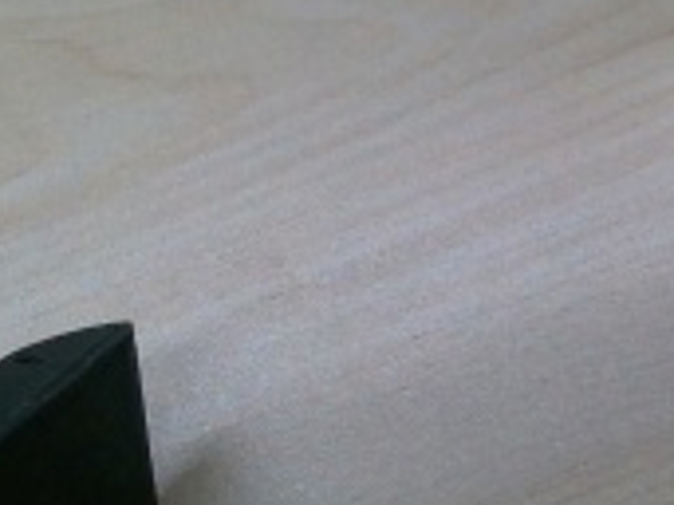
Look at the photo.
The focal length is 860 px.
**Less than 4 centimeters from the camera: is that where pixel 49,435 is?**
No.

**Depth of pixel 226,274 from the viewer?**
Roughly 15.4 centimeters from the viewpoint.

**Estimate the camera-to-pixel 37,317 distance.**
Approximately 15.4 centimeters.

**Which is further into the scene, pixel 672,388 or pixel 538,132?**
The farther one is pixel 538,132.

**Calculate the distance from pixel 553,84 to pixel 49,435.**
Approximately 12.0 centimeters.

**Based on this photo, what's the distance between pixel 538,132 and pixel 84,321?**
Roughly 8.8 centimeters.

